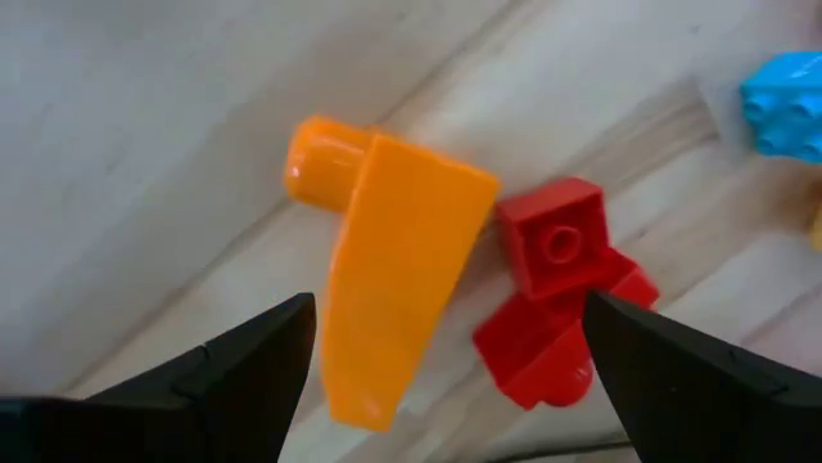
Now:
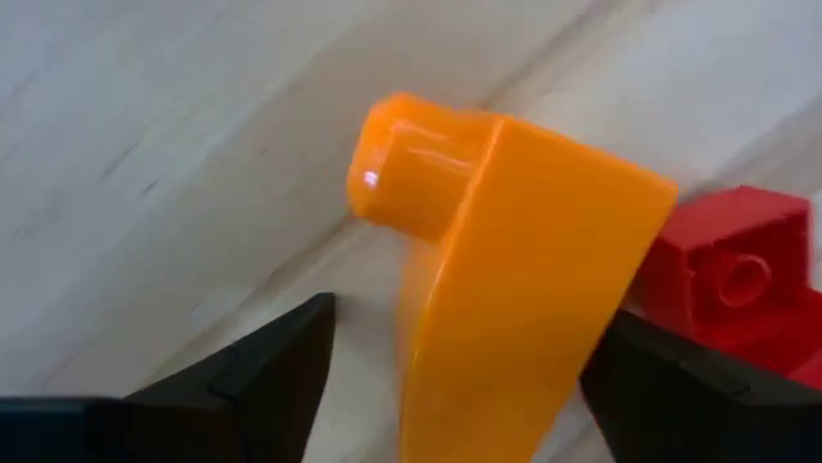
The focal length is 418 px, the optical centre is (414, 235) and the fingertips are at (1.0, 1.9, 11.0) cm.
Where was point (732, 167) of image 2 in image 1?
[575, 160]
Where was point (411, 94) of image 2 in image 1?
[325, 116]
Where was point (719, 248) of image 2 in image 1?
[543, 221]
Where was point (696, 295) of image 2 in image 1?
[528, 255]
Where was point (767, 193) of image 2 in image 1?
[581, 182]
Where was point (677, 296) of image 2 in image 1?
[515, 255]
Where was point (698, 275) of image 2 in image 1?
[529, 241]
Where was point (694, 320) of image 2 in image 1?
[529, 274]
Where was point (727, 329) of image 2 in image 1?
[555, 279]
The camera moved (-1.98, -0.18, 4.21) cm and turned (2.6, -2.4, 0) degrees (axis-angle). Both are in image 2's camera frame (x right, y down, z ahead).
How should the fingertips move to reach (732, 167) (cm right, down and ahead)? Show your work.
In image 1: (575, 160)
Lens distortion: small
With the camera's turn undone = (575, 160) rotated by (-2.6, 2.4, 0) degrees = (594, 178)
Shift in x = 594 - 732 = -138 px
Pixels from centre = 594 - 414 = 180 px
Depth = (focal length × move right - pixels from centre × move ahead) / shift = (418 × (-1.98) - 180 × 4.21) / (-138) = (-827.64 - 757.8) / (-138) = -1585.44 / (-138) = 11.5 cm
Right of the camera ≈ 8.9 cm
Down from the camera ≈ -1.9 cm
From the fingertips = (right, down, depth) - fingertips = (8.9, -1.9, 11.5) - (1.0, 1.9, 11.0) = (7.9, -3.8, 0.5) cm
Is that point where the fingertips would close? no
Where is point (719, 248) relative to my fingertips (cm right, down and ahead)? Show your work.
In image 1: (543, 221)
Lens distortion: small
With the camera's turn undone = (543, 221) rotated by (-2.6, 2.4, 0) degrees = (562, 240)
Shift in x = 562 - 719 = -157 px
Pixels from centre = 562 - 414 = 148 px
Depth = (focal length × move right - pixels from centre × move ahead) / shift = (418 × (-1.98) - 148 × 4.21) / (-157) = (-827.64 - 623.08) / (-157) = -1450.72 / (-157) = 9.2 cm
Right of the camera = (x - centre x) × depth / focal length = (719 - 414) × 9.2 / 418 = 6.7 cm
Down from the camera = (y - centre y) × depth / focal length = (248 - 235) × 9.2 / 418 = 0.3 cm
From the fingertips = (right, down, depth) - fingertips = (6.7, 0.3, 9.2) - (1.0, 1.9, 11.0) = (5.7, -1.6, -1.8) cm
Is that point where the fingertips would close? no
